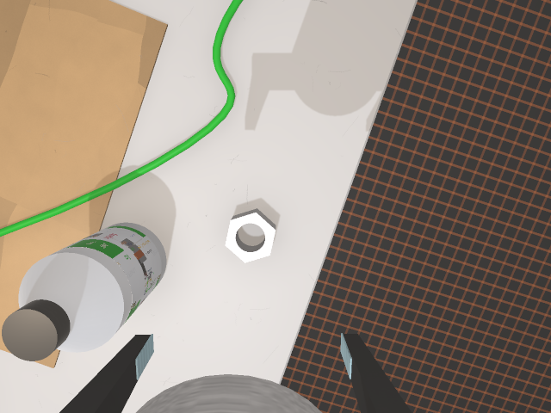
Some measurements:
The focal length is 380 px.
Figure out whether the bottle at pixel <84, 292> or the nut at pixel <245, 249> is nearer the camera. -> It looks like the bottle is nearer.
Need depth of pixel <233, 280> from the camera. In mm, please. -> It's 347 mm away.
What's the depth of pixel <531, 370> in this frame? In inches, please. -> Estimated at 47.6 in.
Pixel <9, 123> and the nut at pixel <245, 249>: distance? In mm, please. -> About 227 mm, straight-line.
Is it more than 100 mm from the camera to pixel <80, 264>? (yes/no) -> yes
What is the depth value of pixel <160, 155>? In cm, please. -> 33.0 cm, roughly.
